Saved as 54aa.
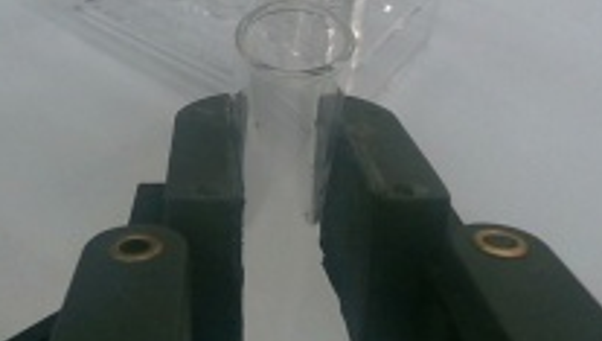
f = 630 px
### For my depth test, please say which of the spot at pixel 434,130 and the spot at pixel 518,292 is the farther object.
The spot at pixel 434,130 is further away.

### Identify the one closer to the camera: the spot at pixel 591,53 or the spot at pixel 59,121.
The spot at pixel 59,121 is in front.

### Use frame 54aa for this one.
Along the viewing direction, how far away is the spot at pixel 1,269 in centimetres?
Roughly 20.0 cm.

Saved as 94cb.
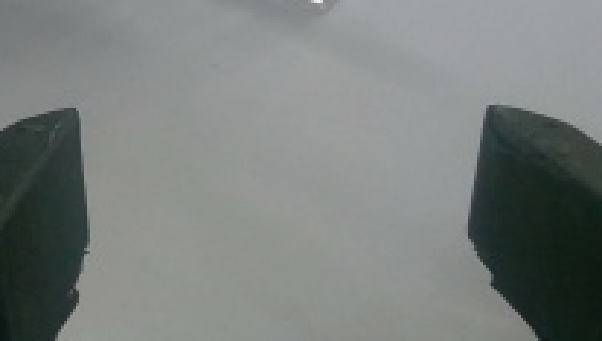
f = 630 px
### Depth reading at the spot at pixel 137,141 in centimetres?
The camera is 26.8 cm from the spot at pixel 137,141.

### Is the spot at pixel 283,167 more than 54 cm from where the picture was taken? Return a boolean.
false

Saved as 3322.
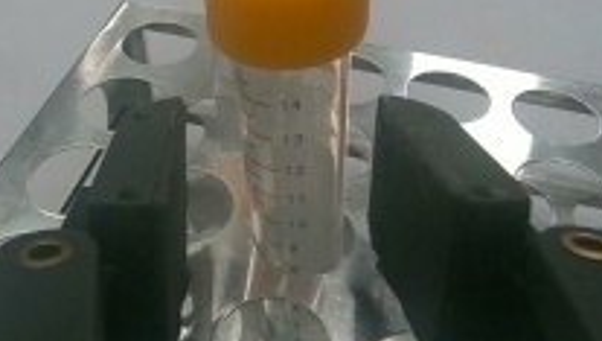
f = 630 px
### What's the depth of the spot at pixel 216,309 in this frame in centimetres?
About 9.4 cm.

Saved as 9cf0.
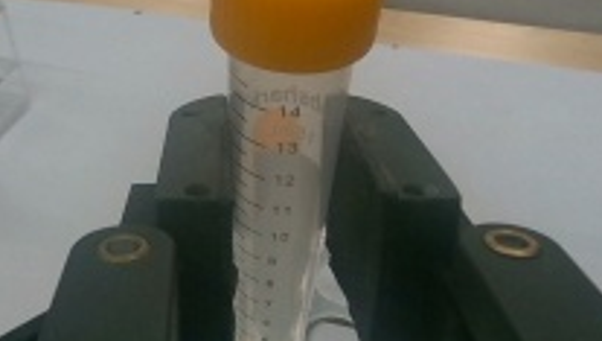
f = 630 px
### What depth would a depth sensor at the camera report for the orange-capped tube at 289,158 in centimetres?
About 8.3 cm.

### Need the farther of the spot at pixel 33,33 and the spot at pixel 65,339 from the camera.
I'd go with the spot at pixel 33,33.

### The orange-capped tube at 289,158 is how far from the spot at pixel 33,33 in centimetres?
roughly 43.8 cm

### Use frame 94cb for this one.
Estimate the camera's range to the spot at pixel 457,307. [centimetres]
Estimated at 21.8 cm.

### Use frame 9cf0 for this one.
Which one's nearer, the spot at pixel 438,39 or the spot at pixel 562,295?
The spot at pixel 562,295 is closer.

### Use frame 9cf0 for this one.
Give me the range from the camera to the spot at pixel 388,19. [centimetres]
I'd say 54.1 cm.

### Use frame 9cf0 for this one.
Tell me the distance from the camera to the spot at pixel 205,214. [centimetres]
7.5 cm or so.

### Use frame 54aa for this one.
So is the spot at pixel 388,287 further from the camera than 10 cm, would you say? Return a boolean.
false

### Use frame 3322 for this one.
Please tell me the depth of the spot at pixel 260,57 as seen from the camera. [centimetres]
Roughly 7.5 cm from the viewpoint.

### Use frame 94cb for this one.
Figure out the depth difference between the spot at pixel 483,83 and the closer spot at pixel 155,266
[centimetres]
Approximately 6.5 cm.

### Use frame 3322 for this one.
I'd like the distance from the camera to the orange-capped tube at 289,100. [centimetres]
Somewhere near 7.6 cm.

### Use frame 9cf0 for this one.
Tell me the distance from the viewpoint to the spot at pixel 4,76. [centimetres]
Somewhere near 35.6 cm.

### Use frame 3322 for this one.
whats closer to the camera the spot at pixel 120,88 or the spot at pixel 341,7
The nearer one is the spot at pixel 341,7.

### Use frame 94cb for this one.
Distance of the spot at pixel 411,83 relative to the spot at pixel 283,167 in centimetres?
Around 7.6 cm, point to point.

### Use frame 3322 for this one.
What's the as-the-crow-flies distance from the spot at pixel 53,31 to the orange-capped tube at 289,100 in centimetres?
It comes to 23.3 cm.

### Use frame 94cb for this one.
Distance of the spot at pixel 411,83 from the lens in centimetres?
Close to 29.2 cm.

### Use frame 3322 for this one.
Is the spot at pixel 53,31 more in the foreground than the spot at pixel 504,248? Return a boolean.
false

